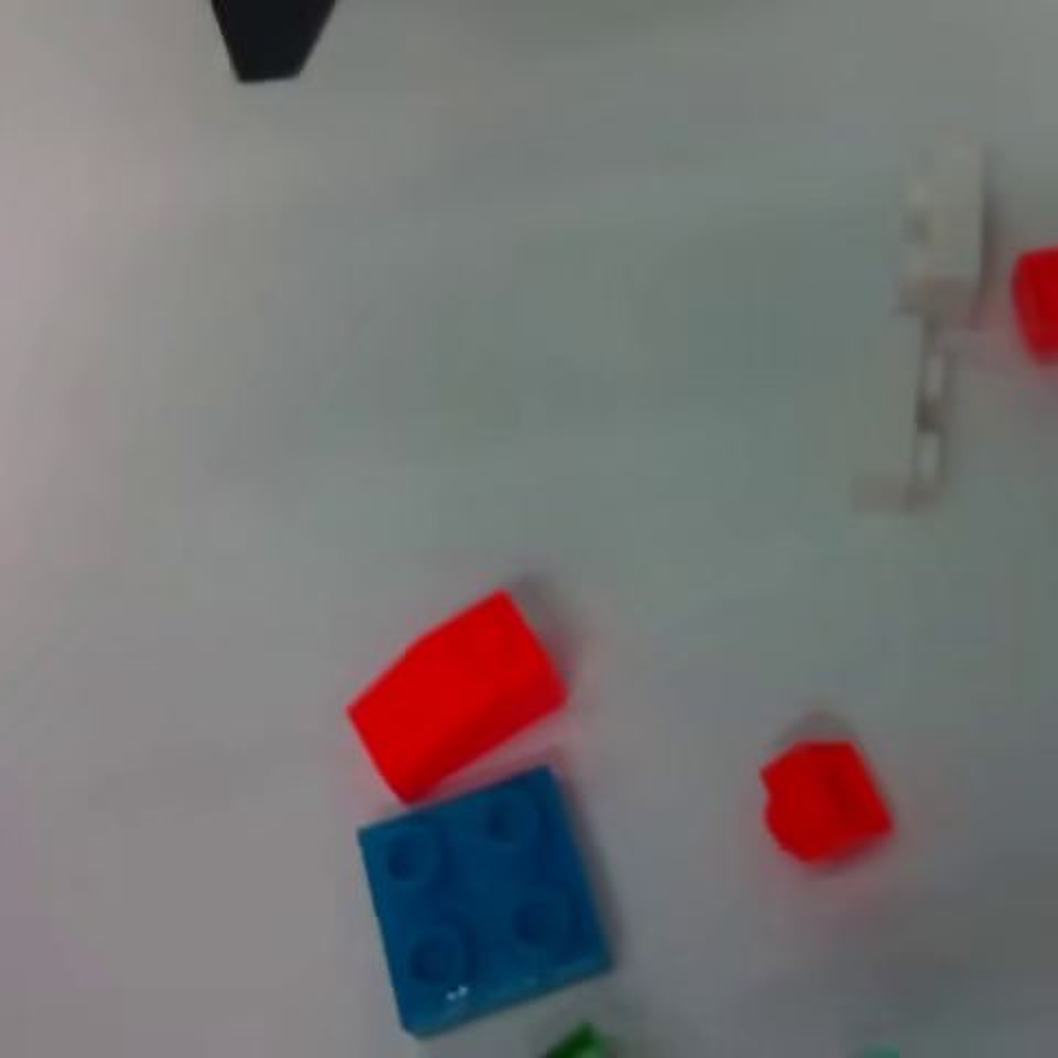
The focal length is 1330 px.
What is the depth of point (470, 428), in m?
0.242
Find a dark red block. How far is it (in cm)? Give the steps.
Position in the image: (827, 810)
Opposite edges: (793, 747), (846, 854)
Size in the image = √((846 - 793)² + (854 - 747)²) = 119 px
True size ≈ 1.8 cm
Depth = focal length × true size / size in the image = 1330 × 1.8 / 119 = 20.1 cm
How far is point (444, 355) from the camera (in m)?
0.249
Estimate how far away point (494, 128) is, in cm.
27.2
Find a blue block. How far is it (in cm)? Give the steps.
Position in the image: (483, 904)
Opposite edges: (446, 803), (512, 1004)
Size in the image = √((512 - 446)² + (1004 - 803)²) = 212 px
True size ≈ 3.1 cm
Depth = focal length × true size / size in the image = 1330 × 3.1 / 212 = 19.4 cm
